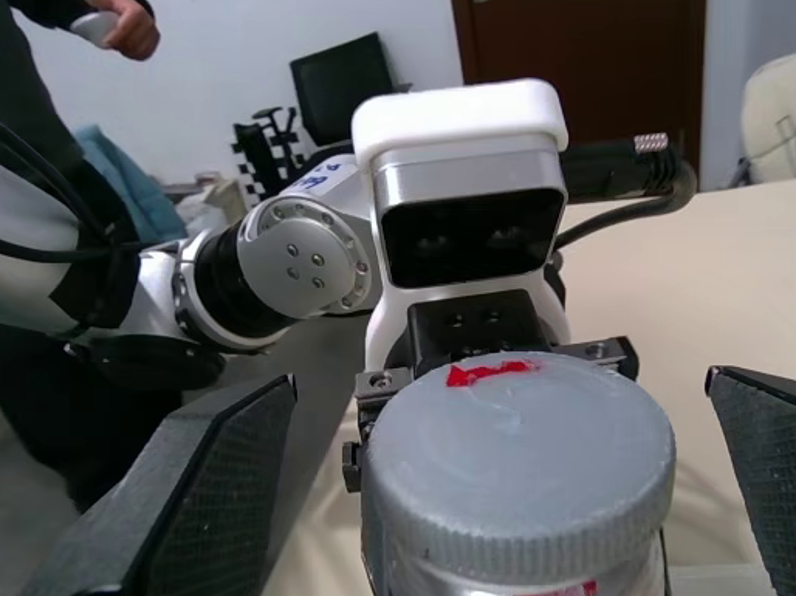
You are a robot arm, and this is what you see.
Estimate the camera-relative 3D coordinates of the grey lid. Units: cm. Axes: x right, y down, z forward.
(1.0, 1.9, 8.1)

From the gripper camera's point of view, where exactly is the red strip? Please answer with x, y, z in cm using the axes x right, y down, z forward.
(0.1, 0.7, 10.7)

